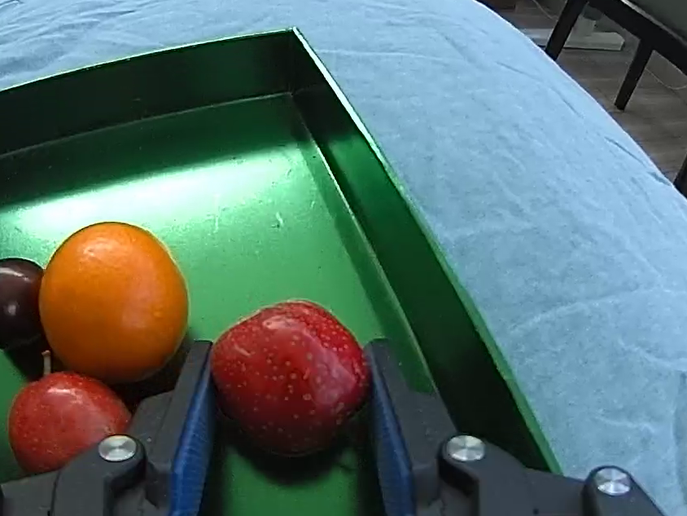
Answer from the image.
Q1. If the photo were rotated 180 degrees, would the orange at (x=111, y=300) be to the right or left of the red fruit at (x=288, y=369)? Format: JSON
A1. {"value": "right"}

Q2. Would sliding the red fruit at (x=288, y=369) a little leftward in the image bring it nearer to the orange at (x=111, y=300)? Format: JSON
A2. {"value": "yes"}

